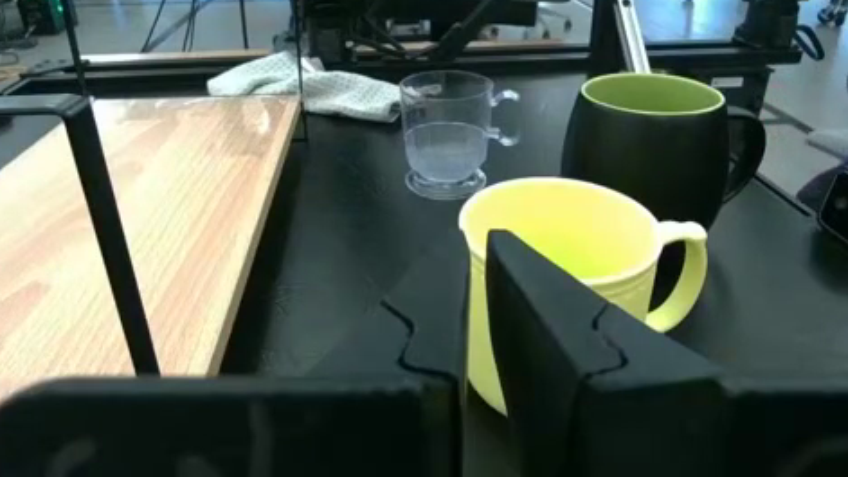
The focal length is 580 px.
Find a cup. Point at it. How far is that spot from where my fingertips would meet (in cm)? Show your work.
Where the fingertips would meet: at (478, 261), depth ≈ 11.0 cm
Cup: at (429, 108), depth ≈ 45.4 cm
Forward = object depth - fingertip depth = 45.4 - 11.0 = 34.4 cm
Right of the fingertips ≈ -0.7 cm
Down from the fingertips ≈ -5.9 cm
Straight-line distance = sqrt(forward^2 + right^2 + down^2) = sqrt(34.4^2 + (-0.7)^2 + (-5.9)^2) = 34.9 cm
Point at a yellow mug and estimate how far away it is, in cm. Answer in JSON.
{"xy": [582, 224], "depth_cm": 29.9}
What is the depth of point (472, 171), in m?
0.485
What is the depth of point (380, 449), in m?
0.036
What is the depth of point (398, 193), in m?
0.484
